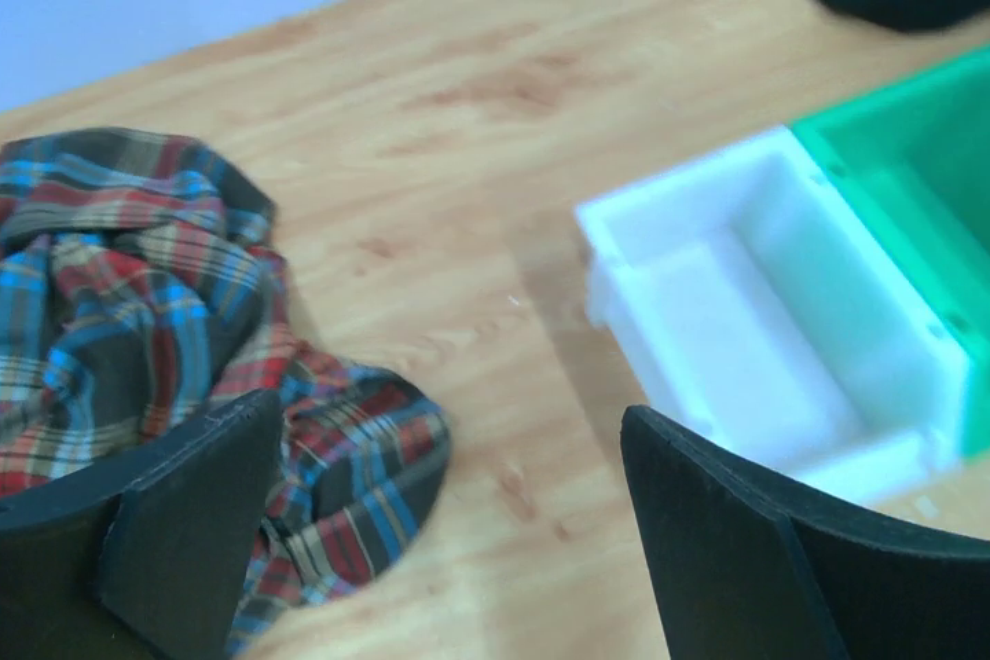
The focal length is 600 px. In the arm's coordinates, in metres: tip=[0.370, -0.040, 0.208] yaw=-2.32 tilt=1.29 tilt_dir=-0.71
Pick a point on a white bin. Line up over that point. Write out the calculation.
White bin: pixel (791, 351)
Spot straight below the gripper: (500, 513)
Gap right in the picture ≈ 0.167 m
Gap up in the picture ≈ 0.089 m
Picture right, in the arm's axes = (cos(yaw), sin(yaw)) = (cos(-2.32), sin(-2.32)) = (-0.681, -0.732)
Picture up, in the arm's axes = (-sin(yaw), cos(yaw)) = (0.732, -0.681)
Move = gap right · picture right + gap up · picture up = 0.167 · (-0.681, -0.732) + 0.089 · (0.732, -0.681) = (-0.049, -0.183) m
Goal = tip + move = (0.370, -0.040) + (-0.049, -0.183) = (0.321, -0.223) m
Length of the move = √((-0.049)² + (-0.183)²) = 0.189 m
Lined up already (within 0.02 m)? 0.189 ≥ 0.02, so no
